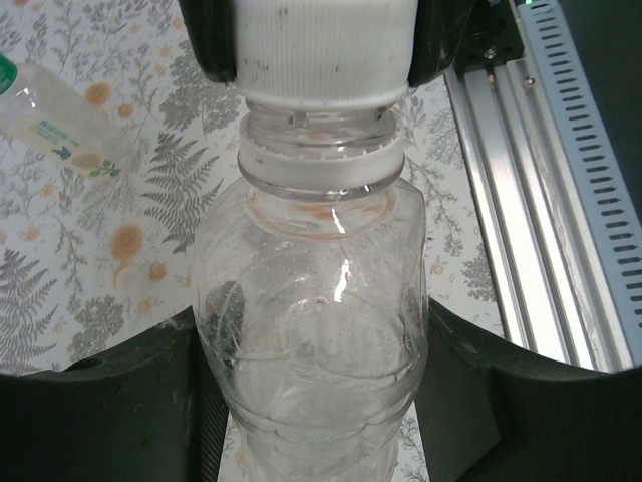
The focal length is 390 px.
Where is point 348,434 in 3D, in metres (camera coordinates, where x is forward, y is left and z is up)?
(0.087, -0.007, -0.043)

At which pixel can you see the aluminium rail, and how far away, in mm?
[542, 202], 364 mm

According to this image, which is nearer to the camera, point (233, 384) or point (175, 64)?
point (233, 384)

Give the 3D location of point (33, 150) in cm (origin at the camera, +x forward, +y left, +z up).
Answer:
(50.3, 36.7, 11.9)

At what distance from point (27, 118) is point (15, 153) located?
8.35 inches

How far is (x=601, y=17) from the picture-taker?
403 millimetres

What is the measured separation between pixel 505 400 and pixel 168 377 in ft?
0.21

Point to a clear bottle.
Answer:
(316,332)

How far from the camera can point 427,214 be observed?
1.249 feet

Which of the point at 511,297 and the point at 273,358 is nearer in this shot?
the point at 273,358

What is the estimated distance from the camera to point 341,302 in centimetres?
7.8

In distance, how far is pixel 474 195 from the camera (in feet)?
1.24

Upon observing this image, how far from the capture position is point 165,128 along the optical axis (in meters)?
0.47

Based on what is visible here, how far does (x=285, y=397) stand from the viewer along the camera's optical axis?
81mm

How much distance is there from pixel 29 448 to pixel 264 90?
0.06 metres

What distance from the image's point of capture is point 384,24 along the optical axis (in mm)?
55

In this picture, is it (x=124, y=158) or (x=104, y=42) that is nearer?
(x=124, y=158)

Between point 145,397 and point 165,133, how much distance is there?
0.46 metres

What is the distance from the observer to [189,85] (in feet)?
1.58
